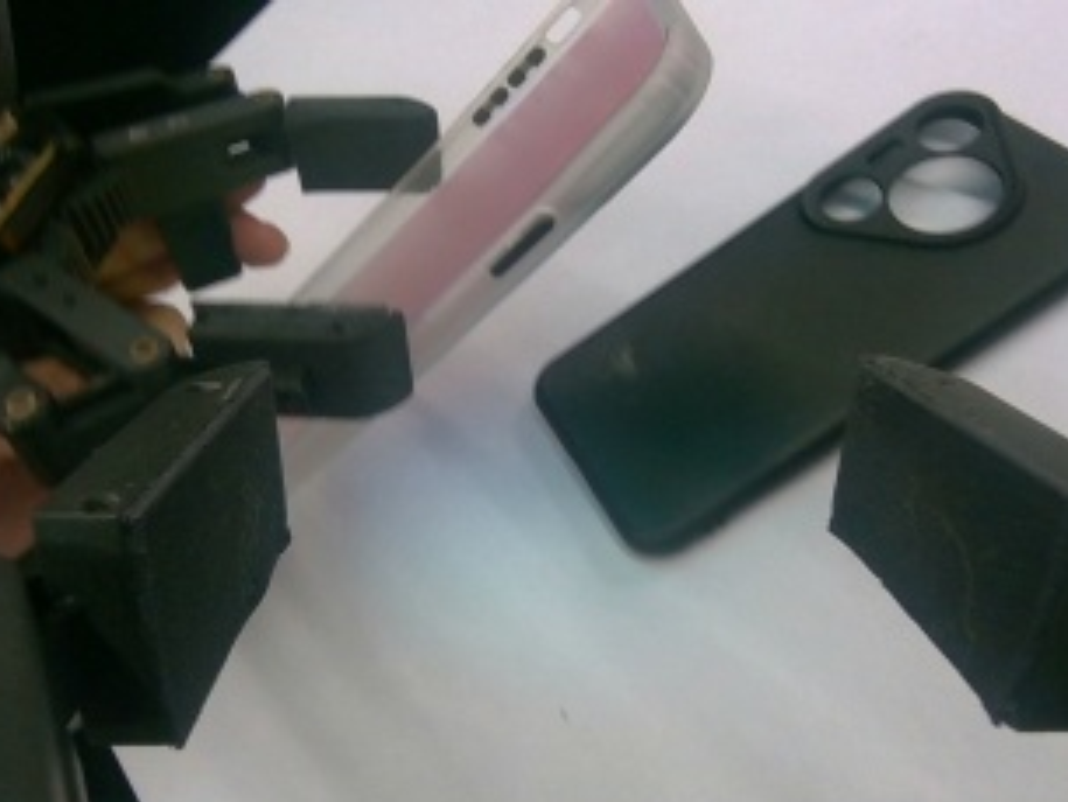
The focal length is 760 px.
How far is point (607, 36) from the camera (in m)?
0.155
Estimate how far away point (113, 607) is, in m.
0.069
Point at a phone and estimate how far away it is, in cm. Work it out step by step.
Location: (936, 236)
Opposite edges: (582, 474), (1064, 148)
Span in pixels = √((1064 − 582)² + (474 − 148)²) = 582 px
True span ≈ 16.3 cm
Distance from the camera = focal length × true span / span in pixels = 760 × 16.3 / 582 = 21.3 cm
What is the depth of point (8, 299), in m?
0.153
